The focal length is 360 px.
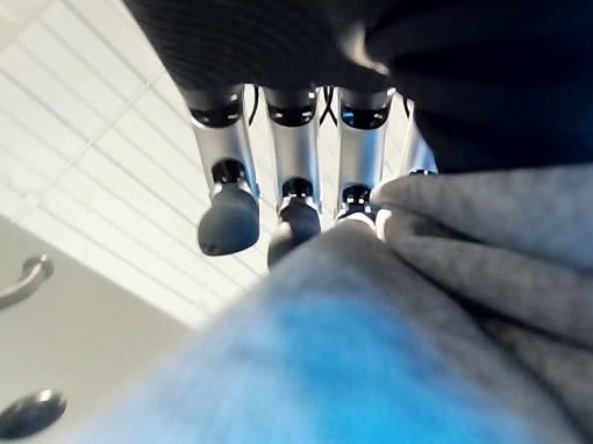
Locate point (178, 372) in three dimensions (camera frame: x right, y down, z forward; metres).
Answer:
(-0.020, 0.026, 0.064)

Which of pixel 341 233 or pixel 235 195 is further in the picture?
pixel 235 195

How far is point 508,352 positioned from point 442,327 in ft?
0.038

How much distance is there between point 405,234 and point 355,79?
0.041m

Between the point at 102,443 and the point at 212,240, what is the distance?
0.084 metres

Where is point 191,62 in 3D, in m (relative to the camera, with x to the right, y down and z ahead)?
(-0.024, -0.036, 0.088)

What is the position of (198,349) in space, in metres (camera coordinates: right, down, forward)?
(-0.018, 0.024, 0.068)

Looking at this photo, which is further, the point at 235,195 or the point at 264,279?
the point at 235,195

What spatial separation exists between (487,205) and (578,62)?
0.025 meters

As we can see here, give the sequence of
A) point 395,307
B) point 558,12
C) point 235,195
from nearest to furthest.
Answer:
1. point 558,12
2. point 395,307
3. point 235,195

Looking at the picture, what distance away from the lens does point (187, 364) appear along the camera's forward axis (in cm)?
6.5

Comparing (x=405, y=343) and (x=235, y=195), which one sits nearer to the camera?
(x=405, y=343)

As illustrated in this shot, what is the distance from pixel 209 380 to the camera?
6.0 cm

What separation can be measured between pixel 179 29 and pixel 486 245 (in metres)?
0.076

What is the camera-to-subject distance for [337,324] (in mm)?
66

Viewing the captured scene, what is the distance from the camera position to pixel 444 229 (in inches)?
3.13

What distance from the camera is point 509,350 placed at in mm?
60

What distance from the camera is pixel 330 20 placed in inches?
2.74

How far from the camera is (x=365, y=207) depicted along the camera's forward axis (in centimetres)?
15.2

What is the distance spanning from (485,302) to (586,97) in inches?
1.46

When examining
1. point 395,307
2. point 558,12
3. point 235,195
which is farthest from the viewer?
point 235,195

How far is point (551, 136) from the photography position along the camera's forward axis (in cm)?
5.9

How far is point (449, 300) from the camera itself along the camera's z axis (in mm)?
70
